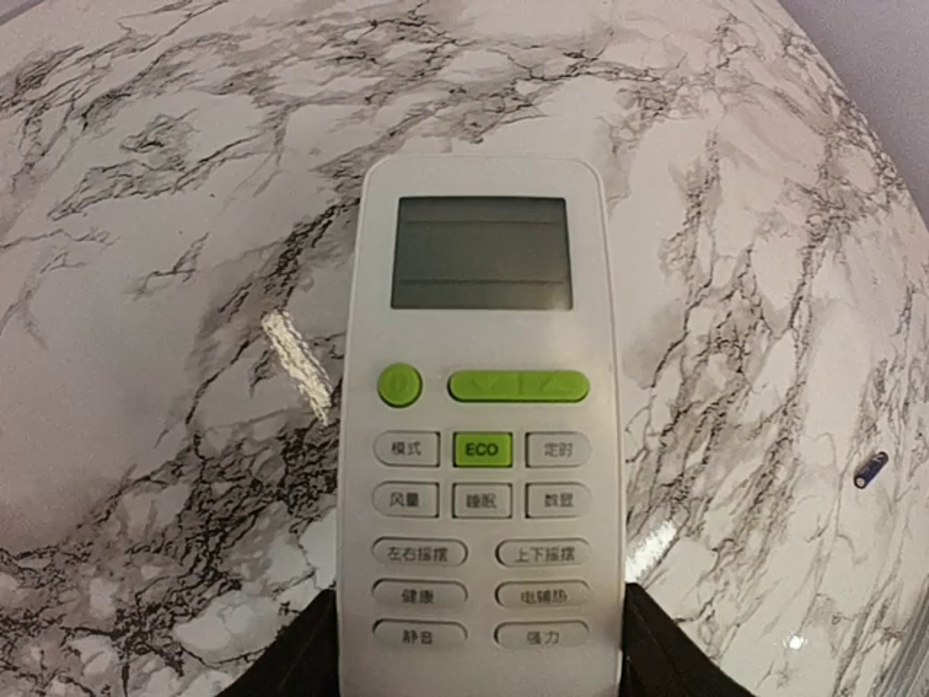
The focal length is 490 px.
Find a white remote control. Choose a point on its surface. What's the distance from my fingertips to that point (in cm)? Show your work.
Where the fingertips would meet: pixel (478, 613), depth ≈ 9.3 cm
White remote control: pixel (482, 516), depth ≈ 8.6 cm
Ahead = object depth − fingertip depth = 8.6 − 9.3 = -0.7 cm
Right of the fingertips ≈ 0.1 cm
Down from the fingertips ≈ -2.5 cm
Total distance = √(ahead² + right² + down²) = √((-0.7)² + 0.1² + (-2.5)²) = 2.6 cm
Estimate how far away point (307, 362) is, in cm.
16.5
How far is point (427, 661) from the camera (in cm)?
7.9
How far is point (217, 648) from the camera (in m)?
0.133
